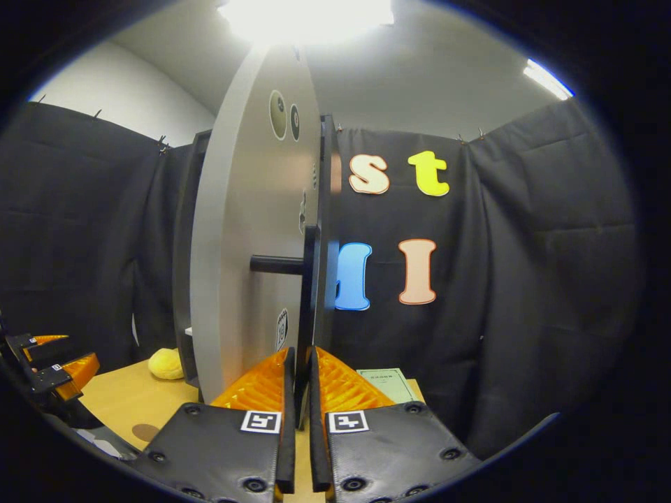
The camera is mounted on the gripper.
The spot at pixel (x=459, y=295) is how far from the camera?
Looking through the camera, the spot at pixel (x=459, y=295) is about 84.5 cm away.
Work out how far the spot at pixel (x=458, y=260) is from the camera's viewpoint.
The distance from the camera to the spot at pixel (x=458, y=260) is 86.9 cm.
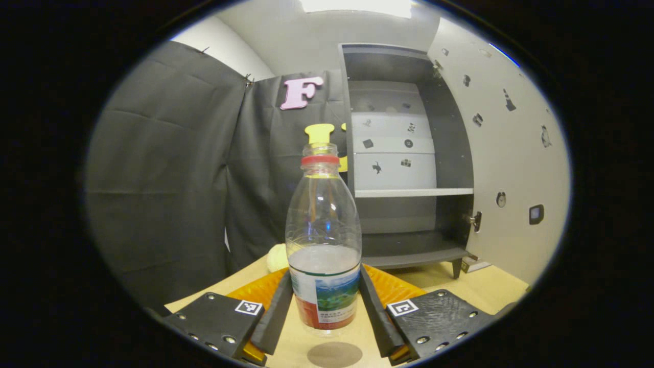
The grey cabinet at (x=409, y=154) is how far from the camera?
Looking through the camera, the grey cabinet at (x=409, y=154) is about 61.6 cm away.
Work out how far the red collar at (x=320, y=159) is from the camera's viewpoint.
The distance from the camera to the red collar at (x=320, y=159) is 11.2 cm.
